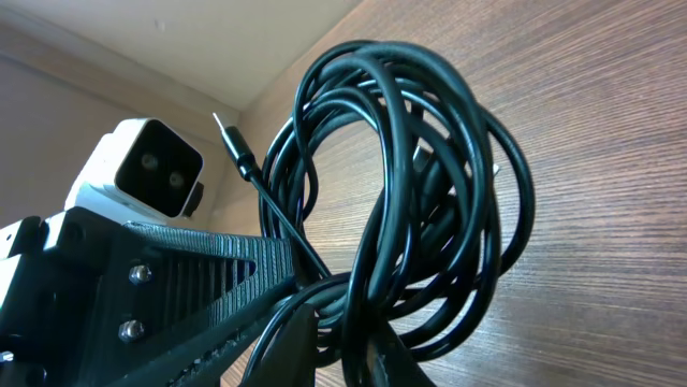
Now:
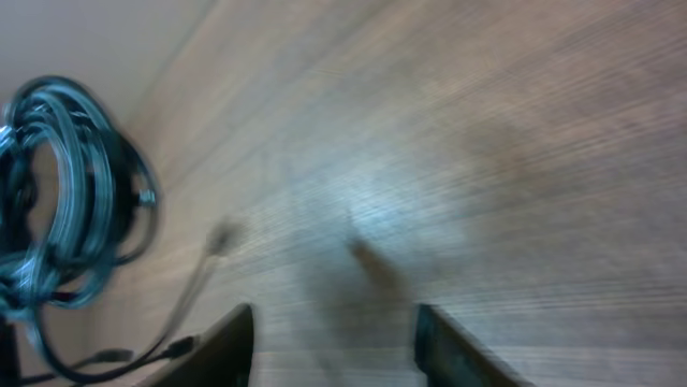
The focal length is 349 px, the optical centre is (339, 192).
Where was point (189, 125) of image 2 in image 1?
hidden
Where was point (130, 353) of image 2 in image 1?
hidden
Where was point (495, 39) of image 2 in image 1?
out of view
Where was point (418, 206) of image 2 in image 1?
[592, 245]
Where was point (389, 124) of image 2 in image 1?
[567, 147]
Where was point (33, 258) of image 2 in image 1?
moved
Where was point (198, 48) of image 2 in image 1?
[342, 36]
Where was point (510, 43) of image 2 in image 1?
out of view
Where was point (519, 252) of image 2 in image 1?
out of view
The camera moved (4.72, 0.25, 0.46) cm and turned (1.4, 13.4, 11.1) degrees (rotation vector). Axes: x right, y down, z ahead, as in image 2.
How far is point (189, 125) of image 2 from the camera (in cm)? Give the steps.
Match in image 1: hidden, so can't triangulate
Depth by eye ≈ 49.1 cm
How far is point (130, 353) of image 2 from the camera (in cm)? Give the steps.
Match in image 1: hidden, so can't triangulate
Depth by eye ≈ 49.5 cm
